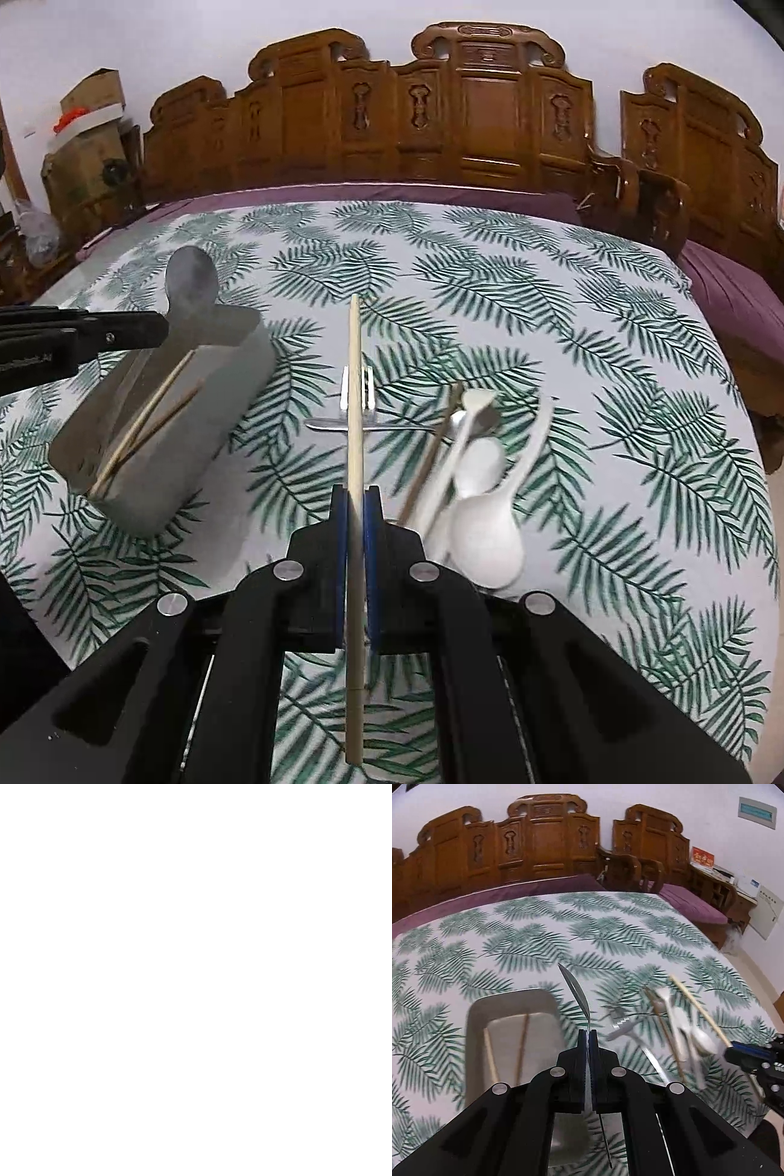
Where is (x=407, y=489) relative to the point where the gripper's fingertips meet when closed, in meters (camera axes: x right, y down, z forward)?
(0.022, 0.022, 0.111)

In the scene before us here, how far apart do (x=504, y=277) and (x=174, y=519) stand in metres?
0.426

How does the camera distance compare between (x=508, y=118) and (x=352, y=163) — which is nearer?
(x=508, y=118)

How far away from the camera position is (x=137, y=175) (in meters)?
1.448

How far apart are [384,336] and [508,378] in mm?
123

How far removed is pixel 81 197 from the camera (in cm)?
121.3

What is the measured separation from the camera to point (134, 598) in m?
0.177

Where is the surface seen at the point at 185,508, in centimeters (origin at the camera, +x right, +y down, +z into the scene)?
(-14.7, 8.4, 22.9)

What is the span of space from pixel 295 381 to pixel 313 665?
22.7 centimetres

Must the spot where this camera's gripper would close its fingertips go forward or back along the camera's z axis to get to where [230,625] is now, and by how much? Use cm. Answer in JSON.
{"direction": "back", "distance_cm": 7.0}

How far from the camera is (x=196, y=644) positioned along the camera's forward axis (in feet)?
0.185

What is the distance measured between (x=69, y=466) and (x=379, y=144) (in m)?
1.352

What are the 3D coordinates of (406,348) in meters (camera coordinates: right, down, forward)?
(0.014, -0.040, 0.338)

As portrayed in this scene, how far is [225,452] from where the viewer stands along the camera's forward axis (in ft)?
0.869

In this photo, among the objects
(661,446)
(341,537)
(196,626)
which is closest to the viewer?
(196,626)

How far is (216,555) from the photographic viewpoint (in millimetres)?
205

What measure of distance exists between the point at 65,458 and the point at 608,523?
1.377 ft

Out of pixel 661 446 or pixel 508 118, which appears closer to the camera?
pixel 661 446

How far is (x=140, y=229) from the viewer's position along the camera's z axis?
80.4 centimetres

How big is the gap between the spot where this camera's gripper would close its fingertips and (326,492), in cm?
11.9

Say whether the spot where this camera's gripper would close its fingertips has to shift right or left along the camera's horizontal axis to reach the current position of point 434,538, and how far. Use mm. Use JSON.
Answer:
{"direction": "right", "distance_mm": 39}

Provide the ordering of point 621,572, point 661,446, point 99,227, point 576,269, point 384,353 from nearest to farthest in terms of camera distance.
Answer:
point 621,572
point 661,446
point 384,353
point 576,269
point 99,227

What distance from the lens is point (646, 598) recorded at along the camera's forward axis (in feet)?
0.550

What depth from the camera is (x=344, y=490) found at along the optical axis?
0.116 m

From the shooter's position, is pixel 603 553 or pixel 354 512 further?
pixel 603 553

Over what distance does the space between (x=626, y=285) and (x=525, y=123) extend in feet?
3.022

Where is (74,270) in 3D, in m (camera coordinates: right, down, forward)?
(-0.856, -0.353, 0.697)
